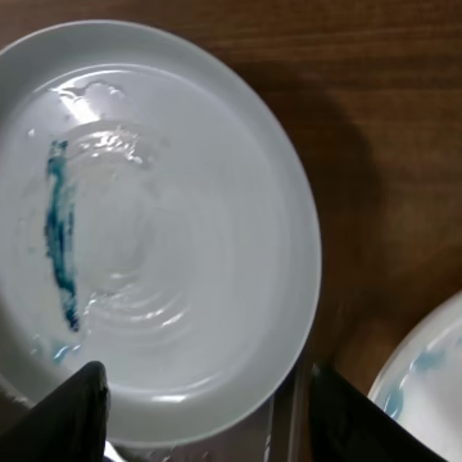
State the distance between the gripper fingertips and the plate at x=125, y=232.
[A] 4.4 in
[B] 1.3 in
[C] 2.4 in
-> A
